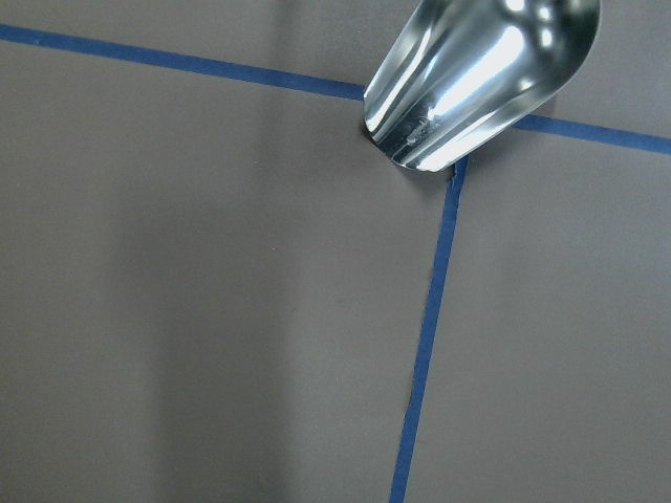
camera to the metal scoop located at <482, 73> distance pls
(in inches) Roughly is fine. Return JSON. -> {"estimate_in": 12}
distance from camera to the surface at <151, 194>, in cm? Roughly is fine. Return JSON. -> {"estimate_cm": 32}
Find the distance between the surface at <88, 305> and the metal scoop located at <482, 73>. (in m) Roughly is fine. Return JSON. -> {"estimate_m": 0.30}
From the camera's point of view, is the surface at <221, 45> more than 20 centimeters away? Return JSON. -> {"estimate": true}
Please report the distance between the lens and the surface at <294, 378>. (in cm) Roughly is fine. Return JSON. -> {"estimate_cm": 33}
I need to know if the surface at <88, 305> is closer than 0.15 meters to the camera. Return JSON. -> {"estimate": false}
